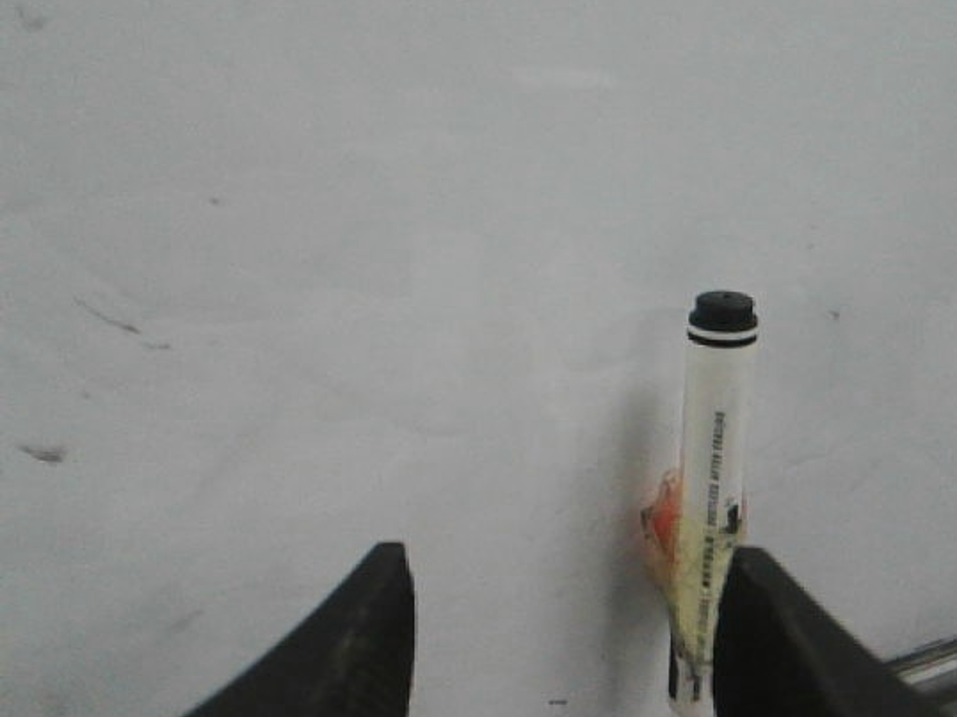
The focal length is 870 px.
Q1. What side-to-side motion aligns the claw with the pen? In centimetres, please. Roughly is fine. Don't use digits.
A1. Right: three centimetres.

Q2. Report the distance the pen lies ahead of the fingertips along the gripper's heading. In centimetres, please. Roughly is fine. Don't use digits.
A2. Eight centimetres.

